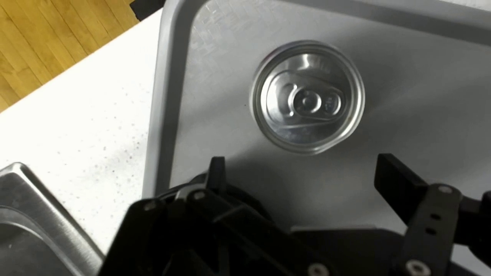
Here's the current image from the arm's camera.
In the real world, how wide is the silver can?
about 2.1 inches

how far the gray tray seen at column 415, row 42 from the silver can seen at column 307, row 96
about 5.8 inches

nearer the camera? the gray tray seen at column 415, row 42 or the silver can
the silver can

